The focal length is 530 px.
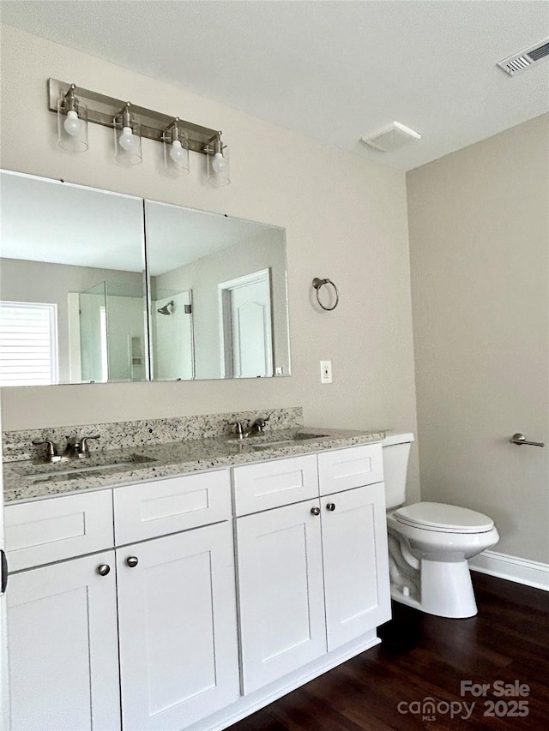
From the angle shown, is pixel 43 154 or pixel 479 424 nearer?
pixel 43 154

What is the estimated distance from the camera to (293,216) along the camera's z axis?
269cm

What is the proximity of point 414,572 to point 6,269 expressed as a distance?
2.24 metres

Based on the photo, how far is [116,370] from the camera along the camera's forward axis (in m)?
2.06

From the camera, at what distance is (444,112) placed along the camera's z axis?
2.59m

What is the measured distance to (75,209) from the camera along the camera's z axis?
6.60 feet

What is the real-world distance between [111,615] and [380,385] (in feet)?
6.62

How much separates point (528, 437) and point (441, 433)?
1.74ft

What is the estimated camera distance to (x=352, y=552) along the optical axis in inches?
81.4

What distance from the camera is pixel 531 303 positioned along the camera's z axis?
271 centimetres

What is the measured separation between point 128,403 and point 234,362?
54 centimetres

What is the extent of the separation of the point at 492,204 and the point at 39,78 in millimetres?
2253

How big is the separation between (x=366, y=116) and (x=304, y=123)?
30 cm

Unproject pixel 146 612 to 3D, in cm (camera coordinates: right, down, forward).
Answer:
(-36, 70, 150)

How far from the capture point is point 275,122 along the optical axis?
261 cm

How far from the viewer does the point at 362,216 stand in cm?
303

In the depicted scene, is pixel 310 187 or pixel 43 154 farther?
pixel 310 187

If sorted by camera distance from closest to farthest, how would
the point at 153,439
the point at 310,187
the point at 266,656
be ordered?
1. the point at 266,656
2. the point at 153,439
3. the point at 310,187

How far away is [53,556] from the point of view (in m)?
1.36

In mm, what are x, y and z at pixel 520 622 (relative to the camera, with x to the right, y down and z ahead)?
(1080, 1130, 2322)

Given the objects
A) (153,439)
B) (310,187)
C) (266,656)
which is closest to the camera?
(266,656)

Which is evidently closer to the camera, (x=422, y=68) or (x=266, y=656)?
(x=266, y=656)

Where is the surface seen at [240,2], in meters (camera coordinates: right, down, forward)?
(-0.11, -1.23, 1.79)
